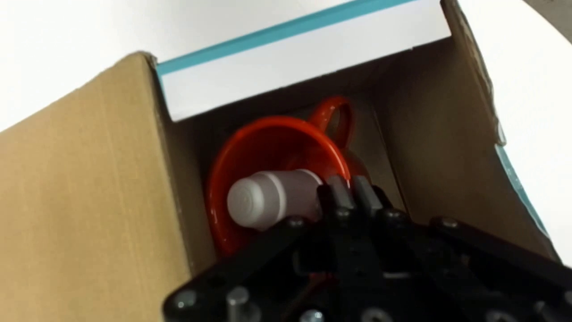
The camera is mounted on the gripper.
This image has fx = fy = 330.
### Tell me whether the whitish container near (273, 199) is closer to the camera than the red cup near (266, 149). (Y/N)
Y.

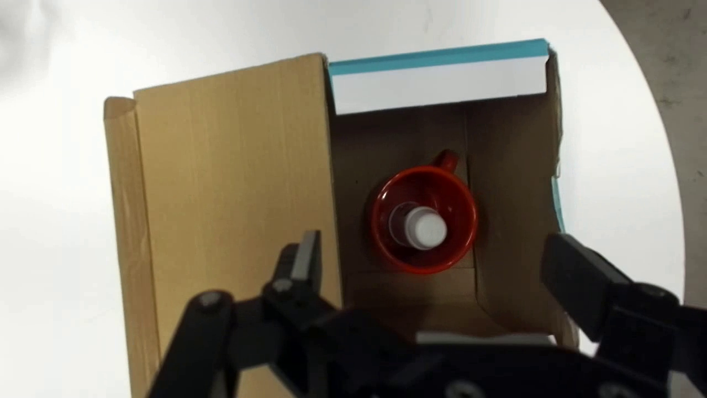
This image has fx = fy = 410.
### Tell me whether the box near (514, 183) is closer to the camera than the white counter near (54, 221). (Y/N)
Y.

